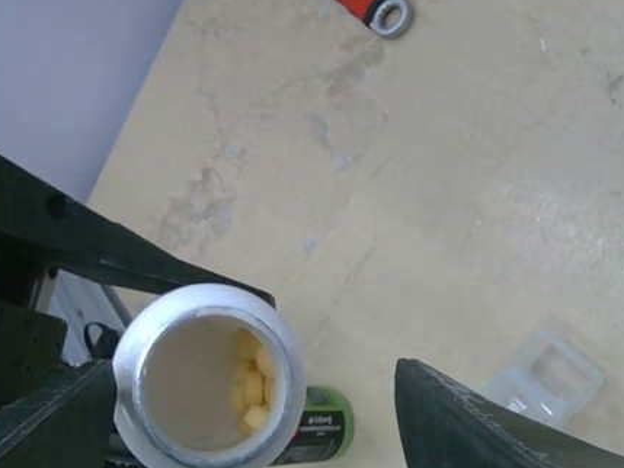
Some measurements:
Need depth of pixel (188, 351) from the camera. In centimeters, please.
I'd say 14.8 cm.

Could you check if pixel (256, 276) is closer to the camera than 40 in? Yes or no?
Yes

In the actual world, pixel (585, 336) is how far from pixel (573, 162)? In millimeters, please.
About 98 mm.

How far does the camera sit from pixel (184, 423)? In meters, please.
About 0.146 m from the camera.

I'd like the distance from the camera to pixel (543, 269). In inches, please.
14.6 in or so.

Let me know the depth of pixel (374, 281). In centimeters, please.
About 44.6 cm.

